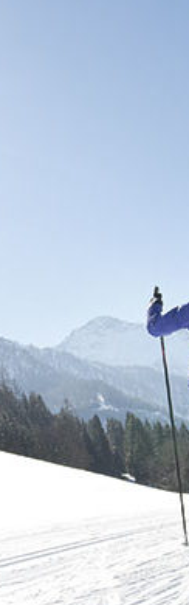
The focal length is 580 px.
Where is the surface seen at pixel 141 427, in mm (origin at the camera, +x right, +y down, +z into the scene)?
(6009, 16275, 72058)

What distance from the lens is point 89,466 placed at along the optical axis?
67.5m

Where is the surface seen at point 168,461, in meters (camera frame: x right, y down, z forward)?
(8.68, 19.09, 66.23)

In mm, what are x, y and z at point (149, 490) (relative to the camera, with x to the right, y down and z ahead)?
(1747, 6078, 17740)

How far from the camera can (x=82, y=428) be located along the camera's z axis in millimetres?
74108

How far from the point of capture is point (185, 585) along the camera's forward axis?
10.8 ft

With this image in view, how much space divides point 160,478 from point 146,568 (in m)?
68.6

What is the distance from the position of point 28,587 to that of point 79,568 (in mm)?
572

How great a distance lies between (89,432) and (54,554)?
72078 millimetres

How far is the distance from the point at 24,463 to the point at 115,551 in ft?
56.6

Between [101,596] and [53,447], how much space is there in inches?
2714

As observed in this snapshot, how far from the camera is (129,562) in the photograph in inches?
166

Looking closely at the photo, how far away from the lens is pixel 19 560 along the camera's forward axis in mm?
4757

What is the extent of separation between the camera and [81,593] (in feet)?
11.1

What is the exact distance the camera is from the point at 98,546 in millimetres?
5073

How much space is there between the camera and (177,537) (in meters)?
5.25

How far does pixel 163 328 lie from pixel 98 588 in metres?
2.27

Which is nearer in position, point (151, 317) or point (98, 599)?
point (98, 599)

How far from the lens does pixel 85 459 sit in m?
67.2
